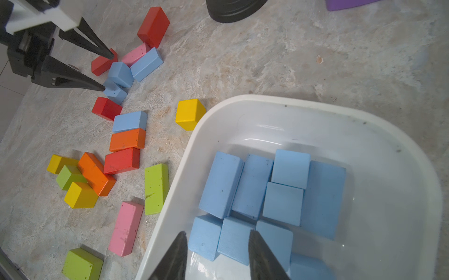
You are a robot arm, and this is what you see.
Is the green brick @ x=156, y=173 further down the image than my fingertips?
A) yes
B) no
B
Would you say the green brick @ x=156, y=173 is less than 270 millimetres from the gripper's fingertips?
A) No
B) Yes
B
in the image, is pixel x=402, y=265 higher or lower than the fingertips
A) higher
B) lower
B
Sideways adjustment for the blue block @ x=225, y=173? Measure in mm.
7 millimetres right
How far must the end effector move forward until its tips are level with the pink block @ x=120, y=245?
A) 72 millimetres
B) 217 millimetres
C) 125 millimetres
A
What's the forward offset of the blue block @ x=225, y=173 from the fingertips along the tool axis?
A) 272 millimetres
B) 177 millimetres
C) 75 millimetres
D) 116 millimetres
C
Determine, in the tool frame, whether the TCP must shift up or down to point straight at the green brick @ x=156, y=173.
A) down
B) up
A
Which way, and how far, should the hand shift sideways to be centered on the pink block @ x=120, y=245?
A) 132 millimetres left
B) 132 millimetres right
A
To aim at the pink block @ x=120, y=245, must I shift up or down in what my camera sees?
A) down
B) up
A
